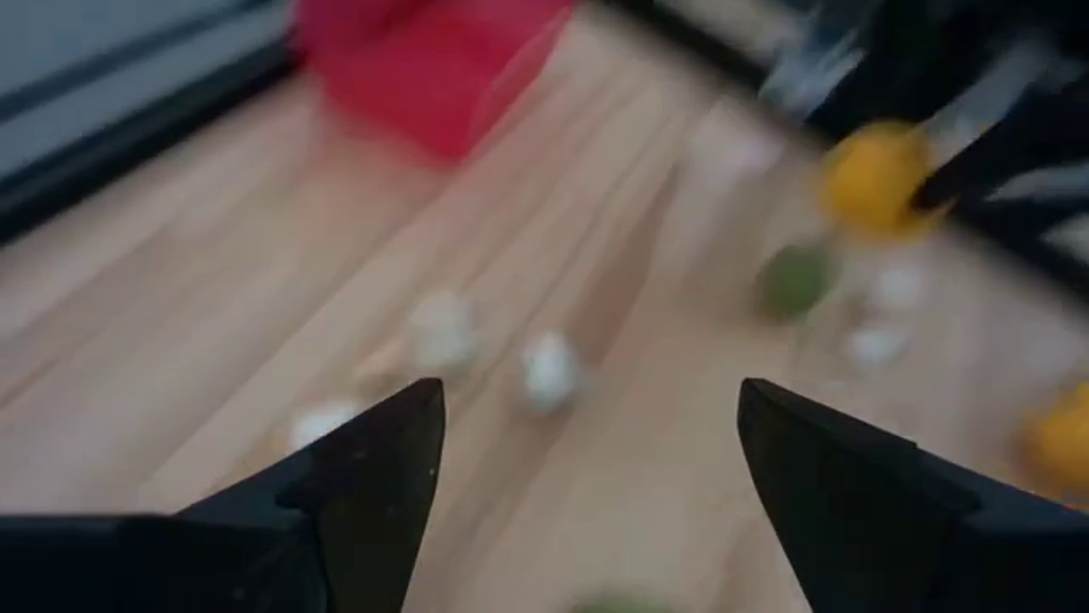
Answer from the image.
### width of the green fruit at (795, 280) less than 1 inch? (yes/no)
no

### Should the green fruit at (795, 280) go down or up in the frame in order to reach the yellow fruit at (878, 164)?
up

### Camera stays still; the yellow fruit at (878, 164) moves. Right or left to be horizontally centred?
left

